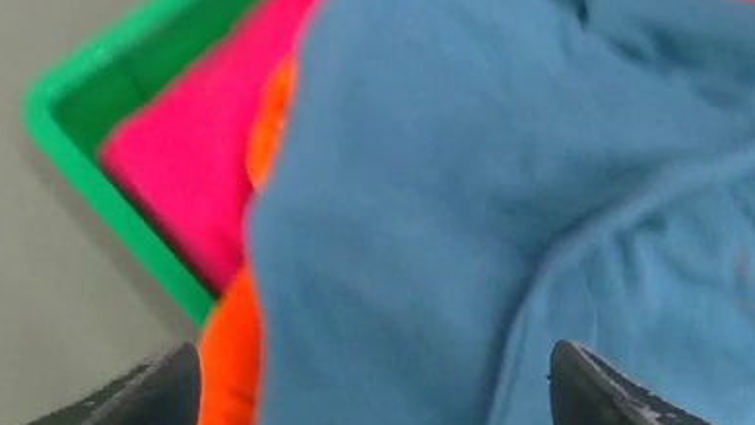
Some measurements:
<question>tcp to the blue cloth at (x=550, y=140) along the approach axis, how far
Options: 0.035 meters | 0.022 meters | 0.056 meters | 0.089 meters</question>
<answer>0.089 meters</answer>
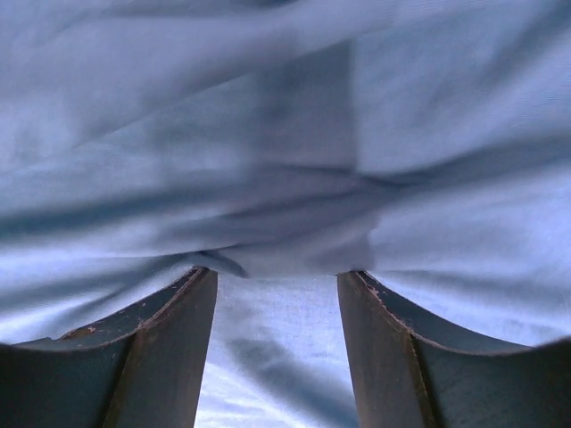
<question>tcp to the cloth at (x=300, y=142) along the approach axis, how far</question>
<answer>0.016 meters</answer>
